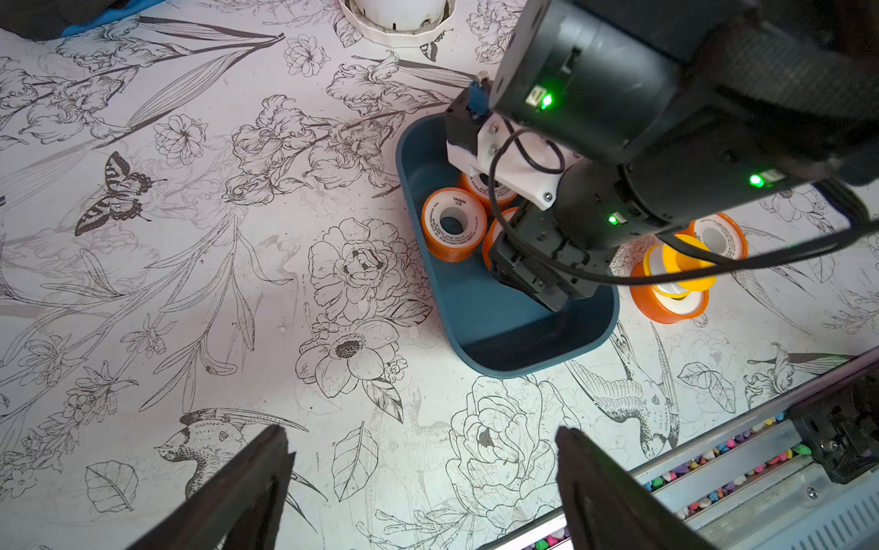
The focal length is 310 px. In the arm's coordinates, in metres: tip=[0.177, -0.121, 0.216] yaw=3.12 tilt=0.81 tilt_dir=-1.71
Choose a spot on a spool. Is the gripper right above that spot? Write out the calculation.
Spool: at (450, 205)
Where the gripper would land: (397, 404)
Gap right in the picture: about 0.049 m
Gap up in the picture: about 0.185 m
Picture right, in the arm's axes = (cos(yaw), sin(yaw)) = (cos(3.12), sin(3.12)) = (-1.000, 0.022)
Picture up, in the arm's axes = (-sin(yaw), cos(yaw)) = (-0.022, -1.000)
Move = gap right * picture right + gap up * picture up = 0.049 * (-1.000, 0.022) + 0.185 * (-0.022, -1.000) = (-0.053, -0.184) m
Goal = tip + move = (0.177, -0.121) + (-0.053, -0.184) = (0.124, -0.305) m
Length of the move = sqrt((-0.053)^2 + (-0.184)^2) = 0.191 m
Lined up (within 0.02 m)? 0.191 >= 0.02, so no
